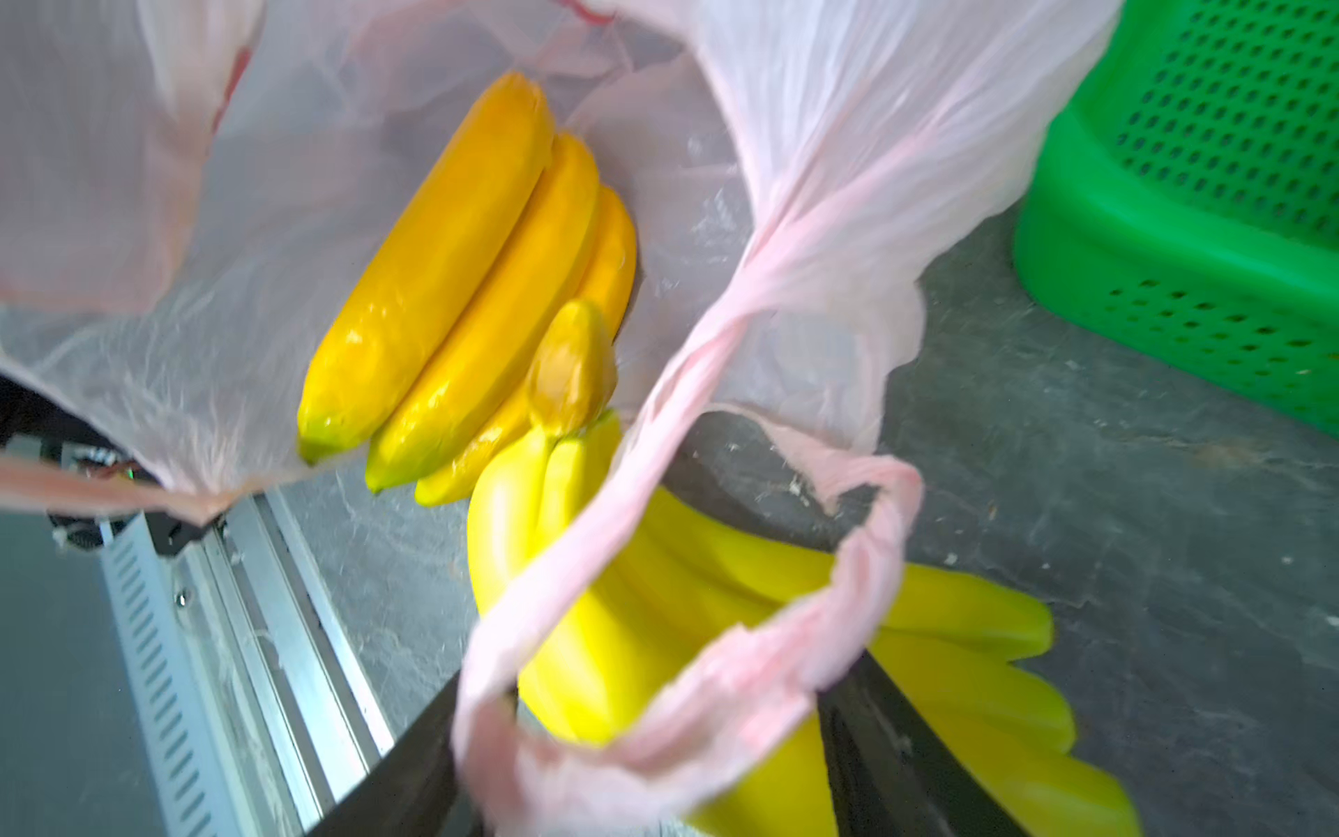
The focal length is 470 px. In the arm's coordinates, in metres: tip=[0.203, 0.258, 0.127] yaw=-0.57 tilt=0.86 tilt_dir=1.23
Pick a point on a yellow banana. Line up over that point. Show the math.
Yellow banana: pixel (420, 280)
Going straight down, the gripper lands at: (729, 633)
Gap right in the picture ≈ -0.104 m
Gap up in the picture ≈ 0.120 m
Picture right, in the arm's axes = (cos(yaw), sin(yaw)) = (cos(-0.57), sin(-0.57)) = (0.842, -0.540)
Picture up, in the arm's axes = (-sin(yaw), cos(yaw)) = (0.540, 0.842)
Move = gap right × picture right + gap up × picture up = -0.104 × (0.842, -0.540) + 0.120 × (0.540, 0.842) = (-0.023, 0.157) m
New position = tip + move = (0.203, 0.258) + (-0.023, 0.157) = (0.180, 0.415) m
Length of the move = √((-0.023)² + 0.157²) = 0.159 m
Lined up already (within 0.02 m)? 0.159 ≥ 0.02, so no
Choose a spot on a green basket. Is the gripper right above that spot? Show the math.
Green basket: pixel (1178, 242)
Going straight down, the gripper lands at: (729, 633)
Gap right in the picture ≈ 0.125 m
Gap up in the picture ≈ 0.090 m
Picture right, in the arm's axes = (cos(yaw), sin(yaw)) = (cos(-0.57), sin(-0.57)) = (0.842, -0.540)
Picture up, in the arm's axes = (-sin(yaw), cos(yaw)) = (0.540, 0.842)
Move = gap right × picture right + gap up × picture up = 0.125 × (0.842, -0.540) + 0.090 × (0.540, 0.842) = (0.154, 0.008) m
New position = tip + move = (0.203, 0.258) + (0.154, 0.008) = (0.357, 0.266) m
Length of the move = √(0.154² + 0.008²) = 0.154 m
Lined up (within 0.02 m)? 0.154 ≥ 0.02, so no
